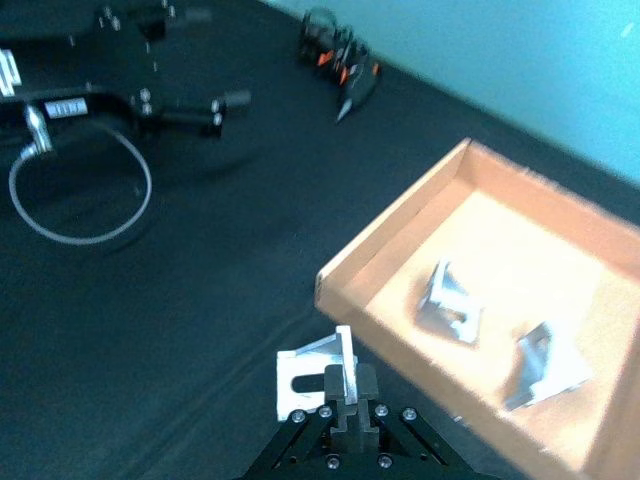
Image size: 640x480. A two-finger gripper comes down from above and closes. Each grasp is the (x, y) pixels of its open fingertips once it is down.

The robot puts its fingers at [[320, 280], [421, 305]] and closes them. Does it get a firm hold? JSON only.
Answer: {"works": false, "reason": "finger_hits_object"}

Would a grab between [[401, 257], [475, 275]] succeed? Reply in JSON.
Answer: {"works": false, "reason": "misses"}

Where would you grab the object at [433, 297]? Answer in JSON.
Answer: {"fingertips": [[400, 289], [481, 327]]}

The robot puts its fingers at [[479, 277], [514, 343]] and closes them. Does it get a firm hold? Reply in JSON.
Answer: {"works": false, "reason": "finger_hits_object"}

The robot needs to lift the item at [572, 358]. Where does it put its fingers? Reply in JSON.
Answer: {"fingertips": [[508, 361], [579, 395]]}

